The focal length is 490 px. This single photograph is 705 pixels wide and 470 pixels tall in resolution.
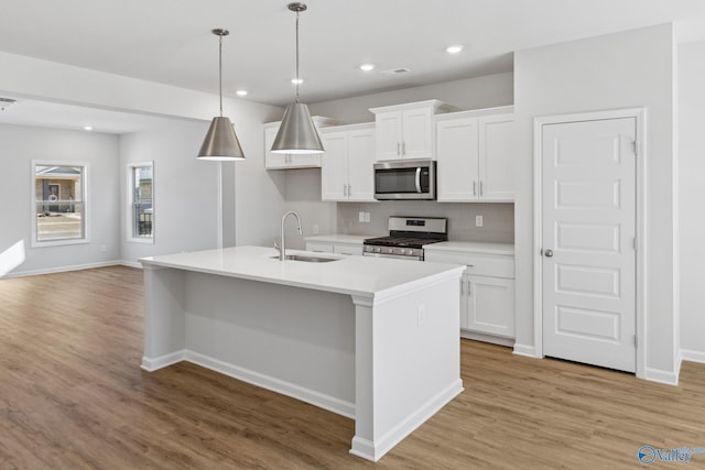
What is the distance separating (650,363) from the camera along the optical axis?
11.9 feet

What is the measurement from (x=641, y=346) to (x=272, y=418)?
2.72 metres

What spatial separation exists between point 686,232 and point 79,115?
7.75 m

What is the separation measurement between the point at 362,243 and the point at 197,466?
309cm

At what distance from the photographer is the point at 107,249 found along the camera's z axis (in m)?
9.60

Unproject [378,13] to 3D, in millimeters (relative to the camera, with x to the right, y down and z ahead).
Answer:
(175, -1498, 3328)

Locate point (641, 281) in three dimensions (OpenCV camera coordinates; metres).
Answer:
(2.13, 0.34, 3.62)

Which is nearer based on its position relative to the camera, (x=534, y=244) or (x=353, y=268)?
(x=353, y=268)

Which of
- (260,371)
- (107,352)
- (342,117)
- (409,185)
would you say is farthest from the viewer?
(342,117)

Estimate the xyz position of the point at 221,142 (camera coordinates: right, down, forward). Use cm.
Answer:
(-95, -67, 358)

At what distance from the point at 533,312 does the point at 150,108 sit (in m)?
4.25

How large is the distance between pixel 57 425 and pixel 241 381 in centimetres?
115

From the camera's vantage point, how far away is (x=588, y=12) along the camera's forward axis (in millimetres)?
3283

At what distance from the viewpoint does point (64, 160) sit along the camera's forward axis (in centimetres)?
883

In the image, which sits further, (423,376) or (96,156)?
(96,156)

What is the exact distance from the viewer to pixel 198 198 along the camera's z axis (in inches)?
316

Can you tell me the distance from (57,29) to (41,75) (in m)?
0.97

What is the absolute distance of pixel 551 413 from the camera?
3037 mm

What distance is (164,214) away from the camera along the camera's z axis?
867 centimetres

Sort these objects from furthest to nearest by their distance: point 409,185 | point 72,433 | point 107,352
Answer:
point 409,185 > point 107,352 > point 72,433

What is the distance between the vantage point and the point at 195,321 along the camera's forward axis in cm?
395

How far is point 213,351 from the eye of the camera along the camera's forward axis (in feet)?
12.5

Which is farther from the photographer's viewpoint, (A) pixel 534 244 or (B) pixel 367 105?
(B) pixel 367 105
